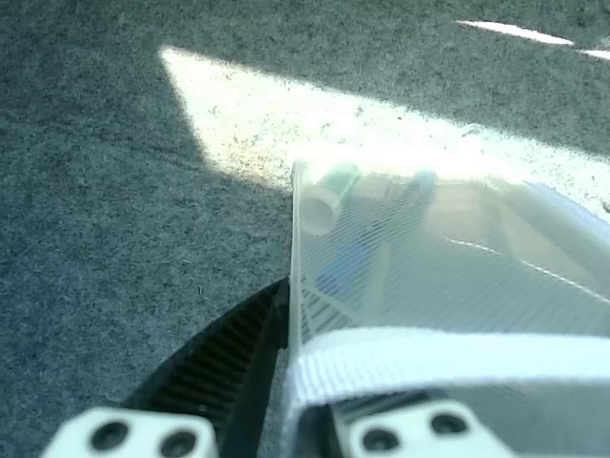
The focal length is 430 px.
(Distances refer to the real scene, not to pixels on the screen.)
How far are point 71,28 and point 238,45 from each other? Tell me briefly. The straight-line distance between point 71,28 and point 238,45 is 11.3 cm.
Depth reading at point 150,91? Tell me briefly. Point 150,91 sits 28.2 cm from the camera.
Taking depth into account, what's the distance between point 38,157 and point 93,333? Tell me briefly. As the crow flies, point 38,157 to point 93,333 is 11.8 cm.
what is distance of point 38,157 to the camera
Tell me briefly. The camera's distance to point 38,157 comes out to 27.7 cm.
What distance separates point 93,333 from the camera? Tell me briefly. The depth of point 93,333 is 26.4 cm.
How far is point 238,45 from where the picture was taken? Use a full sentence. Relative to the camera, point 238,45 sits at a depth of 28.6 cm.
